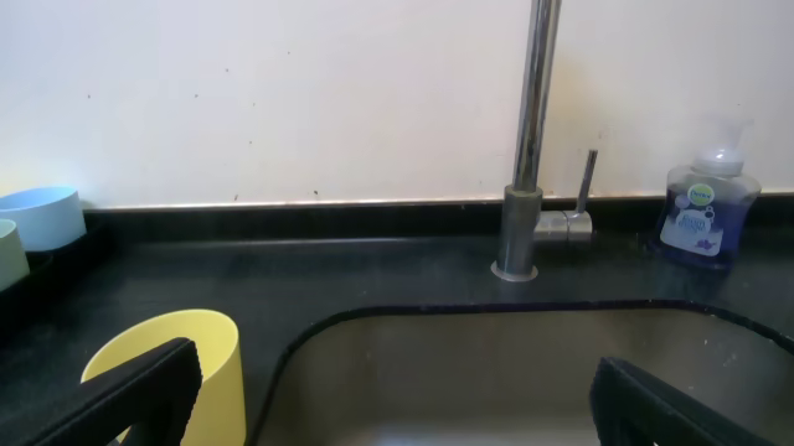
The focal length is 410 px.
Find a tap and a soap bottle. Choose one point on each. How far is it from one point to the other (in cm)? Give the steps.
Tap: at (530, 224), depth ≈ 39.0 cm
Soap bottle: at (712, 193), depth ≈ 41.8 cm
Gap across the image ≈ 20.3 cm
Depth gap = 41.8 − 39.0 = 2.8 cm
Total distance = √(gap across the image² + depth gap²) = √(20.3² + 2.8²) = 20.5 cm
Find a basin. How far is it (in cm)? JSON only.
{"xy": [473, 378], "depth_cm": 34.1}
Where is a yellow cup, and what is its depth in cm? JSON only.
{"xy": [205, 326], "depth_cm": 25.7}
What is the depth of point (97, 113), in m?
0.447
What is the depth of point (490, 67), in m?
0.438
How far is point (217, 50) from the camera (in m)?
0.425
